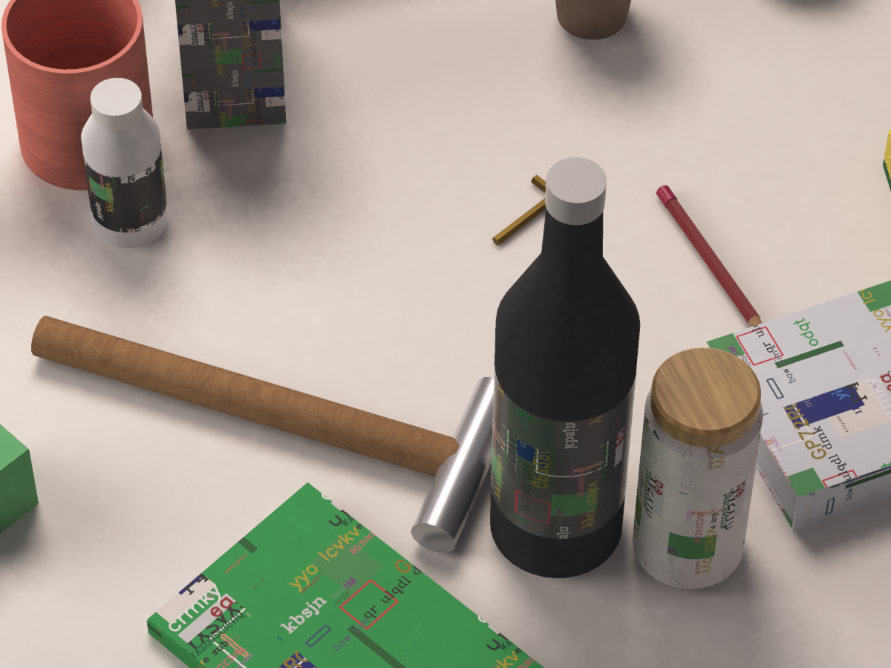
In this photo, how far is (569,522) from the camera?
169.9 centimetres

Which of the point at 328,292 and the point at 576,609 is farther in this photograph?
the point at 328,292

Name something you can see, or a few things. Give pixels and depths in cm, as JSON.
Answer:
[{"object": "bottle", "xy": [124, 166], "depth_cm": 183.0}, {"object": "hex key", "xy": [525, 217], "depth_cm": 189.9}]

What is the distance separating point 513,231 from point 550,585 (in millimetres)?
256

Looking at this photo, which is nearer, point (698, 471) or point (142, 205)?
point (698, 471)

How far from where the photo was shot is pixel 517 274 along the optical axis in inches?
73.96

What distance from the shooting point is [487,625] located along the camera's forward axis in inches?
67.23

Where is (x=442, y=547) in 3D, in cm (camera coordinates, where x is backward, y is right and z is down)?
(-174.7, -0.1, 12.1)

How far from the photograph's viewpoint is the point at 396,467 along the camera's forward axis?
1790 millimetres

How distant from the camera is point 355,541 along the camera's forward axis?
1.741 meters

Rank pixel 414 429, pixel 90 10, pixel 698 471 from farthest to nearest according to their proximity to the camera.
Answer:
pixel 90 10, pixel 414 429, pixel 698 471

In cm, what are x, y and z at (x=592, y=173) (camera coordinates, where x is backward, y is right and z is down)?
(-153.1, 7.3, -8.0)

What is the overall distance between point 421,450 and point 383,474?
0.032m

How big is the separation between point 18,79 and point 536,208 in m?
0.325

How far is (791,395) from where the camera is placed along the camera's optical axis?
178.1cm

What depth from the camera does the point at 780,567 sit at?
1.749 metres

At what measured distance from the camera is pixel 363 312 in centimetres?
186.0

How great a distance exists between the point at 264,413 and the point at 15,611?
7.27 inches
